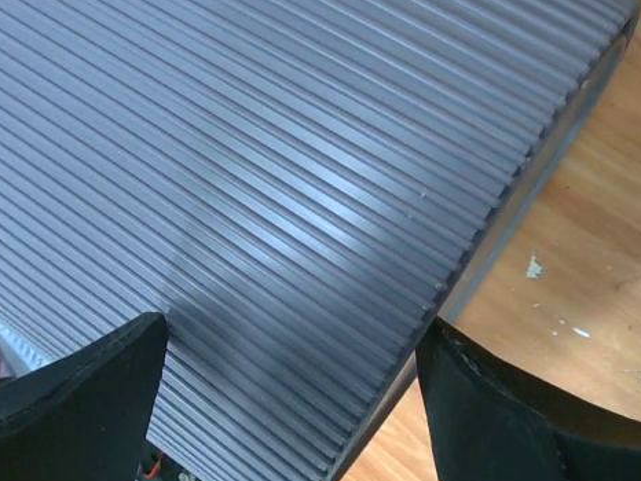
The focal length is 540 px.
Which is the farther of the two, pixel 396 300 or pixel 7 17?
pixel 7 17

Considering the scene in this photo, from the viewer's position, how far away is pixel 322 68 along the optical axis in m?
0.132

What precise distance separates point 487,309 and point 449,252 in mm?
205

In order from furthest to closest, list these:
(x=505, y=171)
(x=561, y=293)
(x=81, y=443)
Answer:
(x=561, y=293)
(x=505, y=171)
(x=81, y=443)

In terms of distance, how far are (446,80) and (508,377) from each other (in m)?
0.068

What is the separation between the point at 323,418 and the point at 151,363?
0.046 metres

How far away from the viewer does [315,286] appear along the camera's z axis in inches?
5.19

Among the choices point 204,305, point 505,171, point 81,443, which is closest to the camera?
point 81,443

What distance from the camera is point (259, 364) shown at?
0.137m

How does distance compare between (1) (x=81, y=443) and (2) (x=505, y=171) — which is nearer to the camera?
(1) (x=81, y=443)

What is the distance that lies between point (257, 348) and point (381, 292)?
0.118 feet

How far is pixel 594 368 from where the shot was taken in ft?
0.944

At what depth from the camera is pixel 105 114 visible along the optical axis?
14.9 centimetres

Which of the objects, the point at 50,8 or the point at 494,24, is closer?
the point at 494,24

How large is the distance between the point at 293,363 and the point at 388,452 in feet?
0.847

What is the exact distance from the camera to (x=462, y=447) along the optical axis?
10.4 centimetres

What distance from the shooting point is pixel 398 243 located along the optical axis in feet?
0.413

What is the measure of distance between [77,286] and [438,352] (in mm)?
103

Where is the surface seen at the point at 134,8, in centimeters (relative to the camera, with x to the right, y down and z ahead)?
(-5.1, -6.4, 14.8)

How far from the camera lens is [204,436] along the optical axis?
0.481 ft

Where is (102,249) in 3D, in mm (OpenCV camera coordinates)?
(-62, 3, 150)

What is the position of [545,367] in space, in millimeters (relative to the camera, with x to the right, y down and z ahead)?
(127, 72, 300)

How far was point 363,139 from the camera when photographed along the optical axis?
12.9 cm
